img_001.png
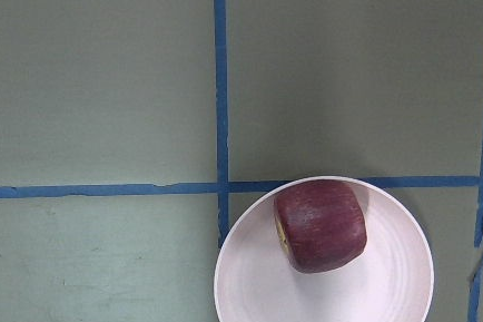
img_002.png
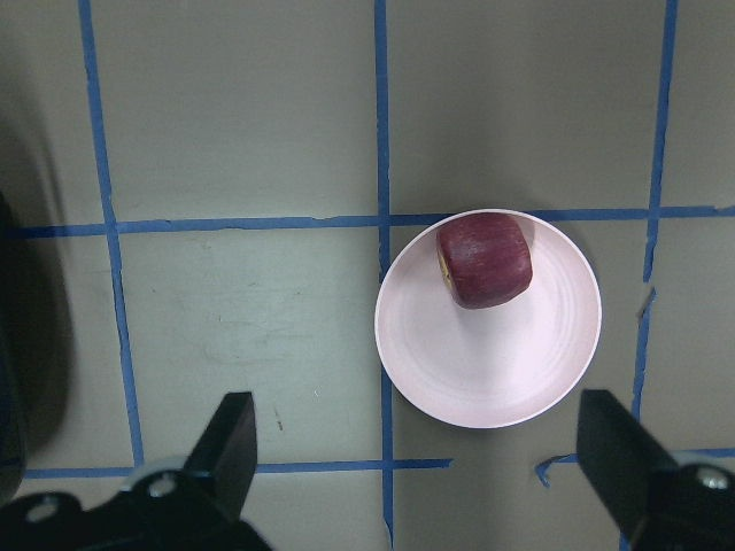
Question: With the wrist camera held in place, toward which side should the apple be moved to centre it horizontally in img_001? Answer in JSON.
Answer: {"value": "left"}

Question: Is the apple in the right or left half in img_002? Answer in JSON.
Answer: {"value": "right"}

